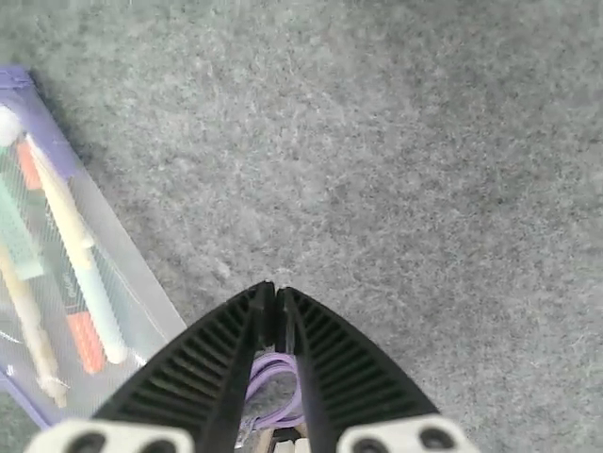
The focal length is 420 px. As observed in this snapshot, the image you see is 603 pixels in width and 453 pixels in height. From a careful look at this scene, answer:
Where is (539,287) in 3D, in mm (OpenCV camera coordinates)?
(134, 35, 250)

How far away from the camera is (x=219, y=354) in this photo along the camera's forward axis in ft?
0.320

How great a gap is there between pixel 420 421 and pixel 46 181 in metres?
0.244

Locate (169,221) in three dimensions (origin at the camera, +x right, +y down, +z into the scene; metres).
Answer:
(-0.082, -0.003, 0.247)

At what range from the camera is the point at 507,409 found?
27.1 cm

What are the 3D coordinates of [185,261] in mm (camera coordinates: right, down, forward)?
(-75, 21, 253)

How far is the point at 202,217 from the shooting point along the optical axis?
246 millimetres

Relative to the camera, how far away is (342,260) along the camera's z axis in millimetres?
249

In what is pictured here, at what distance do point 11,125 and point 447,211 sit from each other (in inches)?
9.71

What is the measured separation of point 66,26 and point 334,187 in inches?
6.49

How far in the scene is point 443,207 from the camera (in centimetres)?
24.0

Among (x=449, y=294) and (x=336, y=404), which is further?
(x=449, y=294)

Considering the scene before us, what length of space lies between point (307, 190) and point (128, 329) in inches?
5.59

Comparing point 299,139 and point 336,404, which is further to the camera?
point 299,139

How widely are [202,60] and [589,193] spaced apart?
0.222 metres

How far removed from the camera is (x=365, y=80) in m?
0.224

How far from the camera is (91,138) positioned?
23.7 centimetres

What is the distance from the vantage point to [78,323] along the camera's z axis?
264 millimetres

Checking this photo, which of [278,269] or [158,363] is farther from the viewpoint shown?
[278,269]

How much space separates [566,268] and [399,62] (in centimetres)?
15.1

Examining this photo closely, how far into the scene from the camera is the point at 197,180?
0.241 metres
